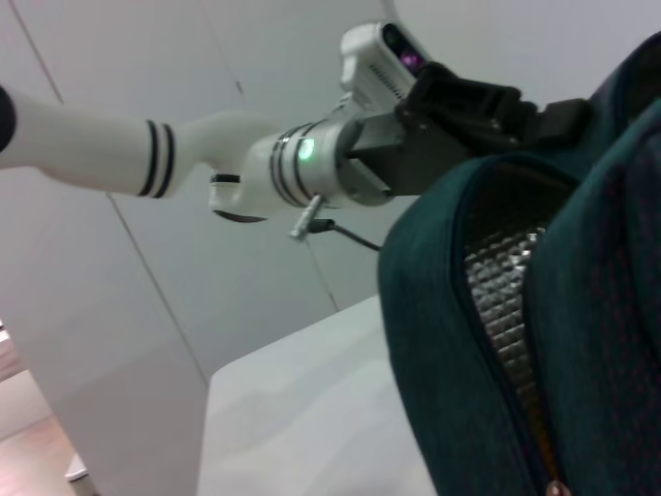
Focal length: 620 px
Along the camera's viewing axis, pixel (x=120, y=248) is 4.7 ft out.
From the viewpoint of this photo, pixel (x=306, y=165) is 1.4 ft away.
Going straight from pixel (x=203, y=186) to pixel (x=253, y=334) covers 1.2 ft.
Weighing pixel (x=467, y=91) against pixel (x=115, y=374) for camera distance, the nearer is pixel (x=467, y=91).
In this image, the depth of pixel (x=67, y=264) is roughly 4.7 ft.
